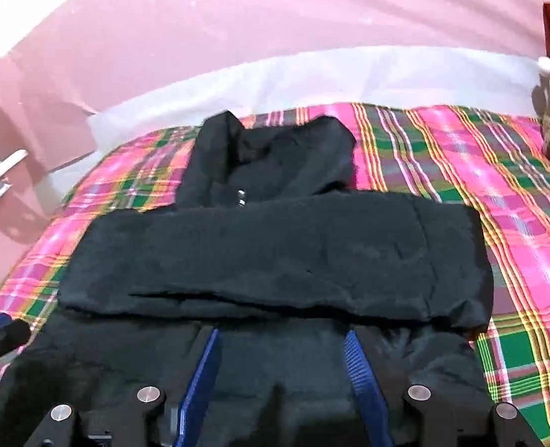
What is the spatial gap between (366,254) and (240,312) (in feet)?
0.39

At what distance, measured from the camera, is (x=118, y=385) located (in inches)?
8.59

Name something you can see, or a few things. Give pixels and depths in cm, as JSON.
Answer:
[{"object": "black jacket", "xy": [278, 261], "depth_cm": 26.1}]

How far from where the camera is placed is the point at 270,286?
244 mm

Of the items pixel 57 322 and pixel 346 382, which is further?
pixel 57 322

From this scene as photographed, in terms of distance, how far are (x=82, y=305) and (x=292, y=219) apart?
0.850 feet

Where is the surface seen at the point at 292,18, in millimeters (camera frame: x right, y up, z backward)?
(39, 508, -636)

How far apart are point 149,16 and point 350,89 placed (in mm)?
587

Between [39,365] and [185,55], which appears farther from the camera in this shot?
[185,55]

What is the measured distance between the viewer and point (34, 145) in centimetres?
97.0

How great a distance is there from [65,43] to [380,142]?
3.321 feet

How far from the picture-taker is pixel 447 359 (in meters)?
0.19

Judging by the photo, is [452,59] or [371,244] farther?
[452,59]

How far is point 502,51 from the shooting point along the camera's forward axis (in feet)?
1.78

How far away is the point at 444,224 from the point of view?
0.27m

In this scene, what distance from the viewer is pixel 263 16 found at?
64.4 cm

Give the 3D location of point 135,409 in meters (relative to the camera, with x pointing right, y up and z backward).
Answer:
(-0.036, -0.046, -0.061)

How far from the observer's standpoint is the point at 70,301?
1.005ft
